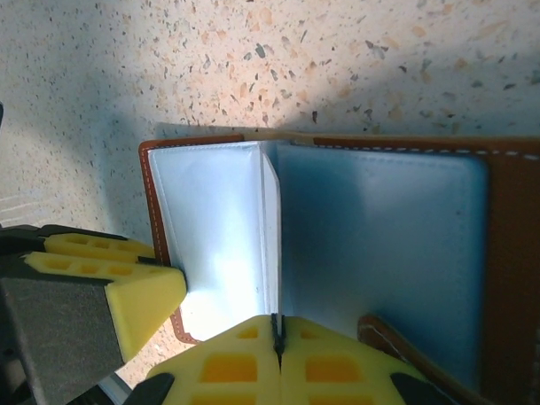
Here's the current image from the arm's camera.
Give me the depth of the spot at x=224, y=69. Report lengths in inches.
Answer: Maybe 5.0 in.
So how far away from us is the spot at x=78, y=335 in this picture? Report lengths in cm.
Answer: That's 13.0 cm.
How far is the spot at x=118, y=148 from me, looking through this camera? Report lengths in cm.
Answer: Roughly 19.4 cm.
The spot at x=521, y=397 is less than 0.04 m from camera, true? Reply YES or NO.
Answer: NO
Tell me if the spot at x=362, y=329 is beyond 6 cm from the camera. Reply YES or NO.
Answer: YES
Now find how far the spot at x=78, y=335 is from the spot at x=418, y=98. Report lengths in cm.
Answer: It comes to 14.0 cm.
